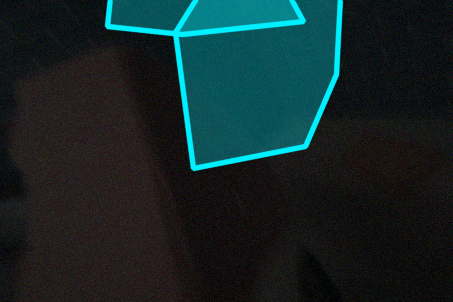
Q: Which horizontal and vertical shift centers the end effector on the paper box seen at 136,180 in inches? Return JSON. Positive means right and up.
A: {"right_in": -1.4, "up_in": 2.0}
